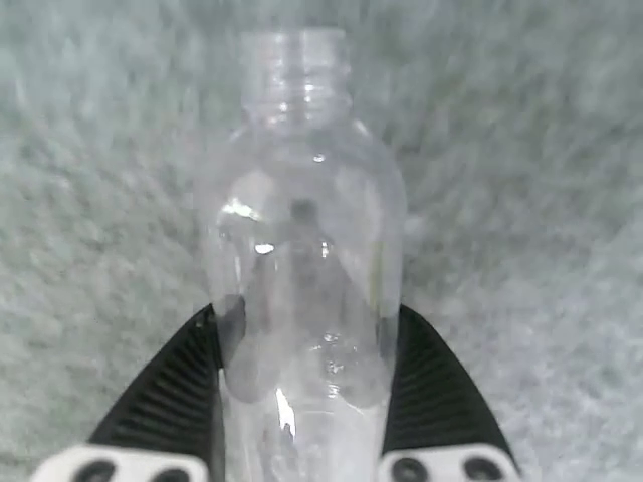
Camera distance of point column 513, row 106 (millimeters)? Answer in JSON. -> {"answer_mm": 103}
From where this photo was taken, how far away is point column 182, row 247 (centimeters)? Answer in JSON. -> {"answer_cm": 12.9}
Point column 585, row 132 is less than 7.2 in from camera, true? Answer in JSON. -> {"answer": true}
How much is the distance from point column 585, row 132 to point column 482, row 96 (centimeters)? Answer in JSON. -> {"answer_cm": 2.5}
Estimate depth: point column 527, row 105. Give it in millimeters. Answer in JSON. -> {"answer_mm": 102}
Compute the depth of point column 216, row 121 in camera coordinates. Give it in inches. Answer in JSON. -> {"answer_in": 4.4}
